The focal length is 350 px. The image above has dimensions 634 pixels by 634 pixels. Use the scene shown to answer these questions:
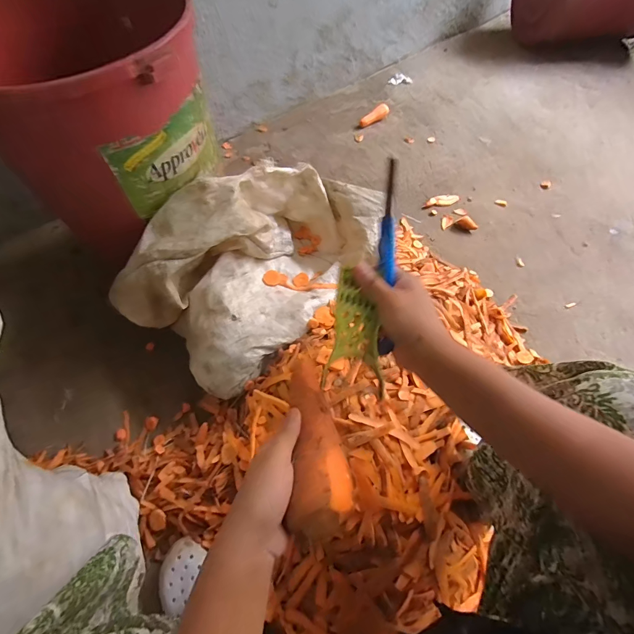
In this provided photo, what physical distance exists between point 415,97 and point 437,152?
1.204 ft

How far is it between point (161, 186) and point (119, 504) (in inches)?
22.53

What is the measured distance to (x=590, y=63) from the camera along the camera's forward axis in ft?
5.432

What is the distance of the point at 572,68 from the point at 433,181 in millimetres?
1159

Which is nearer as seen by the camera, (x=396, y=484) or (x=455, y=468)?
(x=396, y=484)

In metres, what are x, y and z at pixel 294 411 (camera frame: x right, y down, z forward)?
(-0.020, 0.083, 0.312)

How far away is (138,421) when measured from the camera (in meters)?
0.763

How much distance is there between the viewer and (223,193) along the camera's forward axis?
0.687 m

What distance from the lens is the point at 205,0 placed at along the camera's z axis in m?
0.972

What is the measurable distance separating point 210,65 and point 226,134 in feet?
0.646

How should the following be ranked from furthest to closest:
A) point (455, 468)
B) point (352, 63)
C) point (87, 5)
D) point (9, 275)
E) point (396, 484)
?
point (352, 63) → point (9, 275) → point (87, 5) → point (455, 468) → point (396, 484)

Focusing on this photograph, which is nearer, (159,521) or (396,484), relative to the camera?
(396,484)

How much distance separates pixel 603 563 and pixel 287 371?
1.634 ft

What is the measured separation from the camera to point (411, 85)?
1.476 m

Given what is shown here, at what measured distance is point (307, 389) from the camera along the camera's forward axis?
32.9 cm

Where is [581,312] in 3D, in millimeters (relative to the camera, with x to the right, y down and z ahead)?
(689, -11, 922)

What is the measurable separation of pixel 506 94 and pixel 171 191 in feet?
5.043

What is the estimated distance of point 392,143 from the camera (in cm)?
125.9

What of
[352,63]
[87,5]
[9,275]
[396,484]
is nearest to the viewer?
[396,484]

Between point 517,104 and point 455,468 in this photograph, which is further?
point 517,104

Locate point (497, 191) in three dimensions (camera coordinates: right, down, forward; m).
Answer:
(0.595, -0.414, 1.167)

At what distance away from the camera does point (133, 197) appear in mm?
667

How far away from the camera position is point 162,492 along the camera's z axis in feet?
2.148
